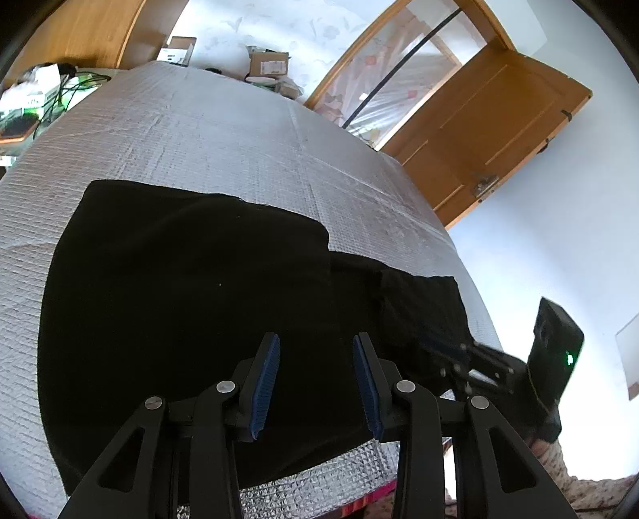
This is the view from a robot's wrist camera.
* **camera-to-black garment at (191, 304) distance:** 4.5 in
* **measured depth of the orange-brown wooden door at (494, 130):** 40.8 in
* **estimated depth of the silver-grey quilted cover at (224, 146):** 10.4 in
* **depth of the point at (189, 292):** 4.6 in
